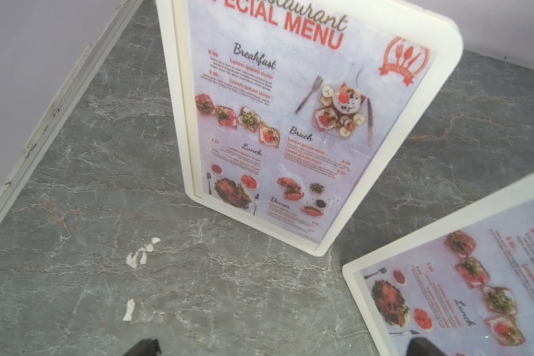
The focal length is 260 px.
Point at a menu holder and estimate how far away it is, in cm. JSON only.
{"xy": [311, 66], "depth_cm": 15.1}
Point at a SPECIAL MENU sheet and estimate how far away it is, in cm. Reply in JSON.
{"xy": [523, 291], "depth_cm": 14.8}
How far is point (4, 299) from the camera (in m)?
0.26
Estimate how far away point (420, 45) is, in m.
0.12
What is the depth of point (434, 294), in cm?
20.4
